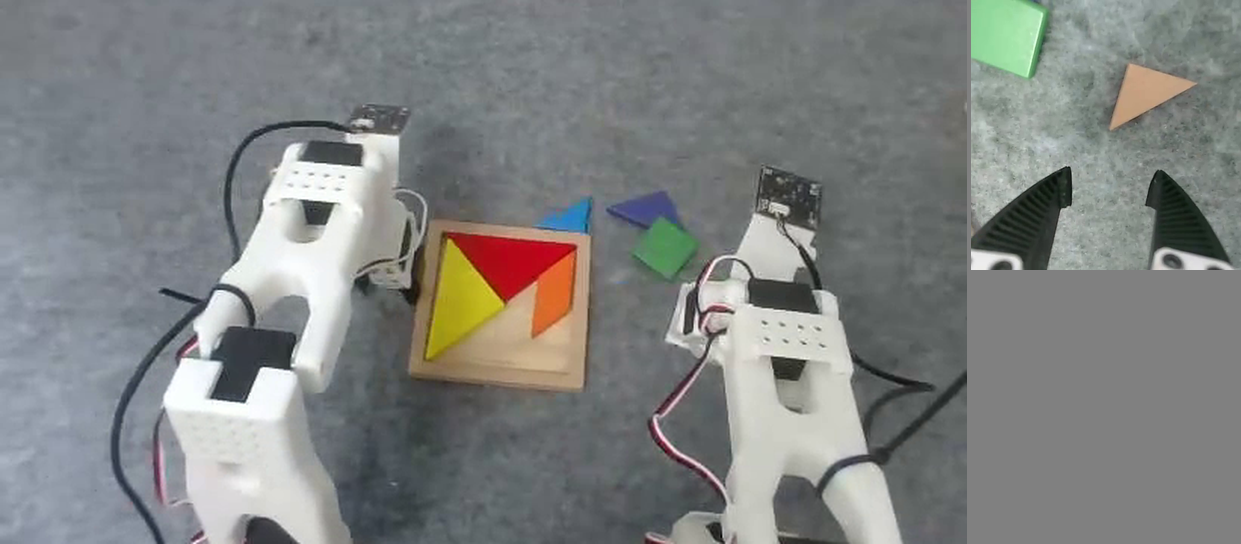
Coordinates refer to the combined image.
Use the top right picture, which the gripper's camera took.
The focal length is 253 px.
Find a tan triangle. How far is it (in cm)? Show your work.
Position in the image: (1147, 93)
Edges: (1130, 63), (1153, 107)
Apparent span = sqrt((1153 - 1130)**2 + (107 - 63)**2) = 50 px
True span ~ 2.5 cm
Distance = focal length * true span / apparent span = 253 * 2.5 / 50 = 12.7 cm
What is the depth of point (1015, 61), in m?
0.127
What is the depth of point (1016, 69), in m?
0.129
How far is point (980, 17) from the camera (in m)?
0.120
